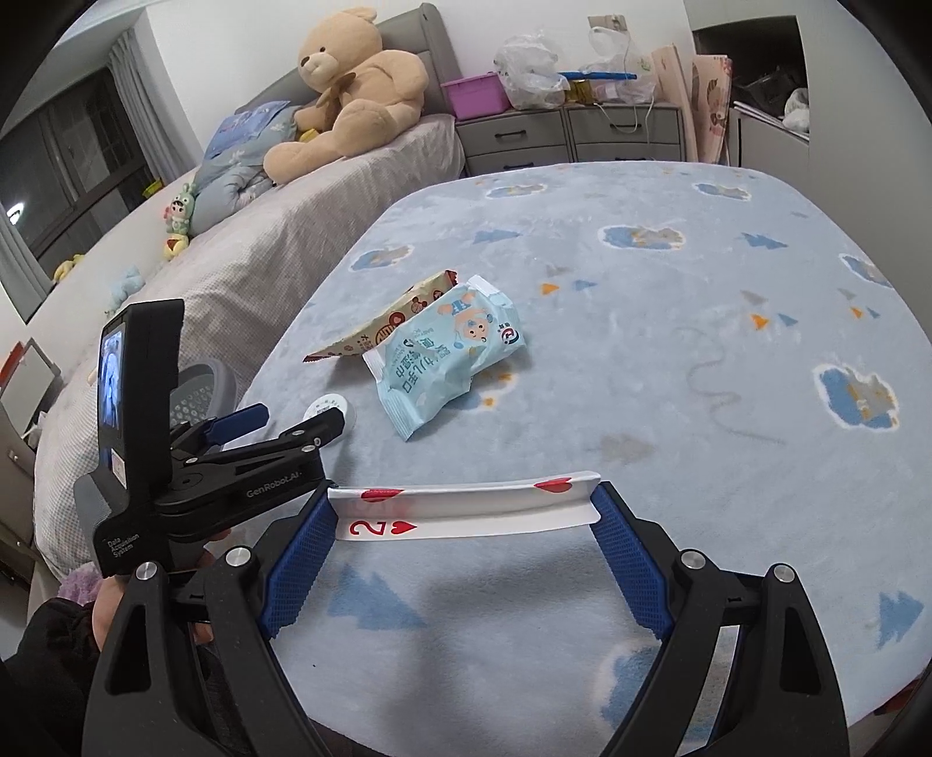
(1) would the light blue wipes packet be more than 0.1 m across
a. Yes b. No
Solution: b. No
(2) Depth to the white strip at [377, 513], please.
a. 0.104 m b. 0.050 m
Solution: a. 0.104 m
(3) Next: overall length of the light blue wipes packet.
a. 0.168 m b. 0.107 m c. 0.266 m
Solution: b. 0.107 m
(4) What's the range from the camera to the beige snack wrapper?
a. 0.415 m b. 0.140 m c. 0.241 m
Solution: c. 0.241 m
